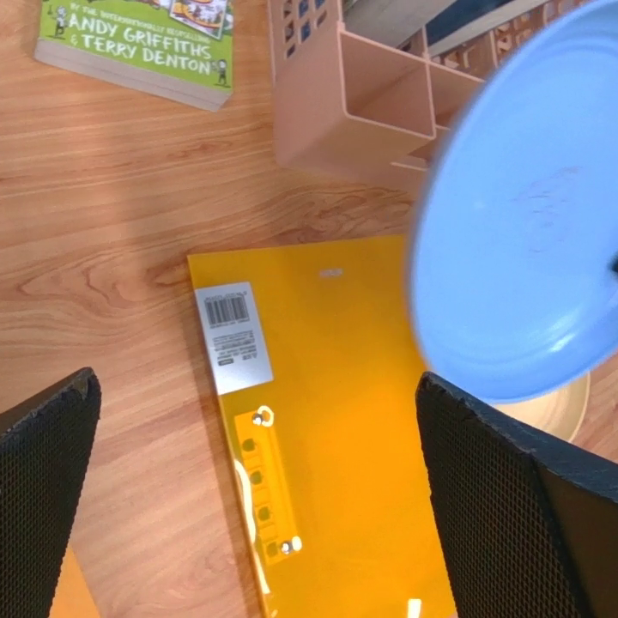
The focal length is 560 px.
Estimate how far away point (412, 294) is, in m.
0.235
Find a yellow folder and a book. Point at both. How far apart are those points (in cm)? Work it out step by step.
Yellow folder: pixel (348, 424), depth ≈ 42.5 cm
Book: pixel (140, 39), depth ≈ 36.8 cm
Gap in the image plane ≈ 30.4 cm
Depth gap = 42.5 - 36.8 = 5.7 cm
Total distance = sqrt(gap in the image plane^2 + depth gap^2) = sqrt(30.4^2 + 5.7^2) = 30.9 cm
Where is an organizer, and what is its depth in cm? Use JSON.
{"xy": [348, 116], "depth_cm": 36.3}
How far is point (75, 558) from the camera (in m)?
0.321
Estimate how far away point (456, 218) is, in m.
0.241
